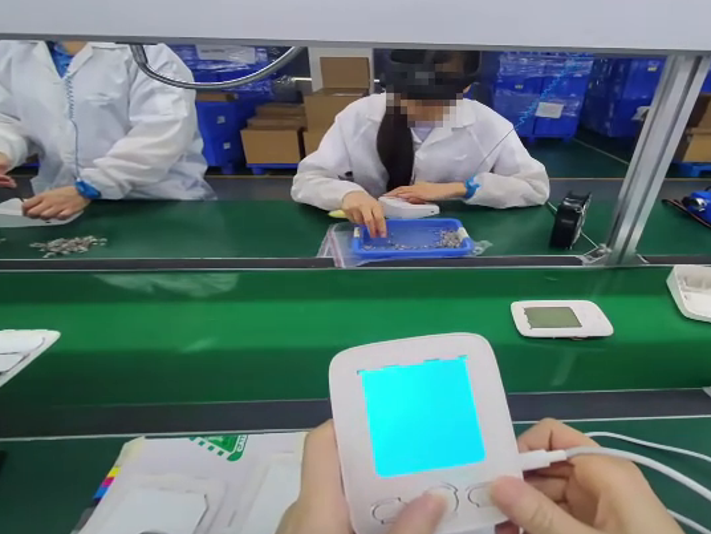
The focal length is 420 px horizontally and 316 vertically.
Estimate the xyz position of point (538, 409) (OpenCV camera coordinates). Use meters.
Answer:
(0.210, 0.210, 0.490)

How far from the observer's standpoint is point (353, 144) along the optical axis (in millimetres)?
962

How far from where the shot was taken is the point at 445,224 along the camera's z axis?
33.59 inches

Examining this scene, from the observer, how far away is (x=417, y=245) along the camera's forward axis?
2.605 ft

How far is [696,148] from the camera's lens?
3200 mm

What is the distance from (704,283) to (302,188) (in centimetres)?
80.3

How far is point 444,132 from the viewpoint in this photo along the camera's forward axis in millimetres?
908

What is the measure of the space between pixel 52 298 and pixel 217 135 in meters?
2.366

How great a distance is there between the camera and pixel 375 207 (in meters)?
0.791

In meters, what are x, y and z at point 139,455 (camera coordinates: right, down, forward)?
(-0.190, 0.221, 0.464)

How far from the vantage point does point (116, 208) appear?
3.805 feet

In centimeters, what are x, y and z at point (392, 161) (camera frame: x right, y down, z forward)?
(8.8, -32.9, 95.8)

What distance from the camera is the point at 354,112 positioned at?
3.006ft

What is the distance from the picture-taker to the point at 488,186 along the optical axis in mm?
916
